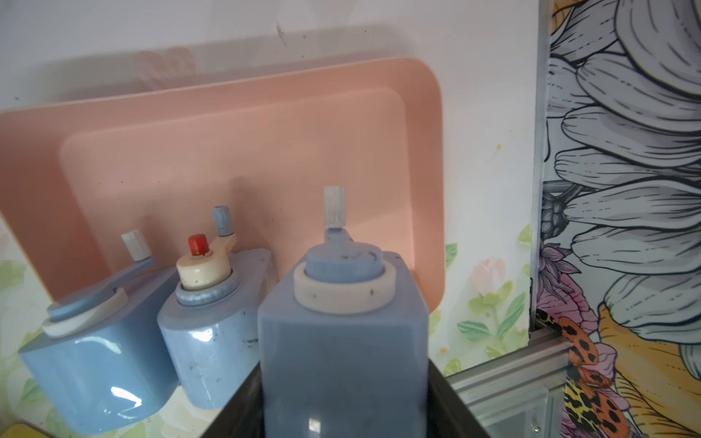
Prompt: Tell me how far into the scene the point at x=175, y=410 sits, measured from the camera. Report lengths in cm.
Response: Around 23.8 cm.

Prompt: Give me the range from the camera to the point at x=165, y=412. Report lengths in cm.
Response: About 23.7 cm.

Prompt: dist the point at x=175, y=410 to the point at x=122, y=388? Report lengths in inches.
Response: That's roughly 5.5 in.

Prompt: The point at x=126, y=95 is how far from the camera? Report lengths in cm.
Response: Estimated at 16.7 cm.

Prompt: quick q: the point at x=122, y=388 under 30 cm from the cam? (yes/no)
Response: yes

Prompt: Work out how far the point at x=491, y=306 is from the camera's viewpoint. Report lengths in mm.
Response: The camera is 276 mm from the point at x=491, y=306.

